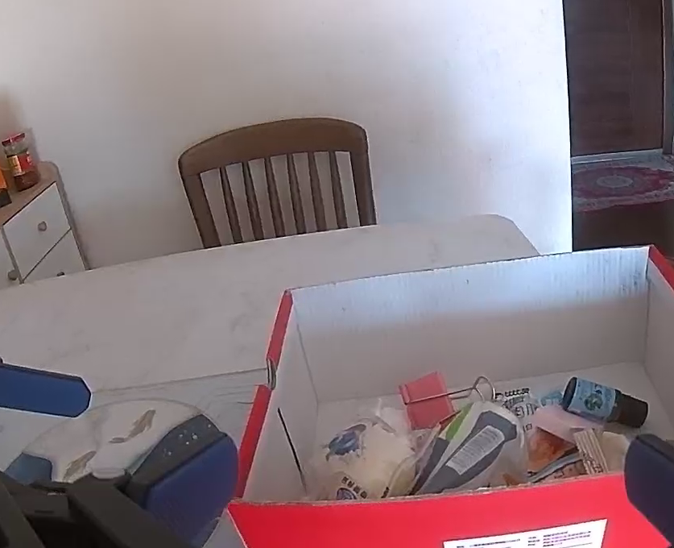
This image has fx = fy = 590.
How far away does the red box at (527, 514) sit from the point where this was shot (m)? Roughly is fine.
0.24 metres
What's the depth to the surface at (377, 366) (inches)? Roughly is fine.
18 inches
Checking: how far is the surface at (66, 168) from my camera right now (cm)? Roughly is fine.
144 centimetres
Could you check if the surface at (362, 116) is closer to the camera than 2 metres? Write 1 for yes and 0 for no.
1
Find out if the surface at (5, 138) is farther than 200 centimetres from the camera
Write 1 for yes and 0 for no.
0
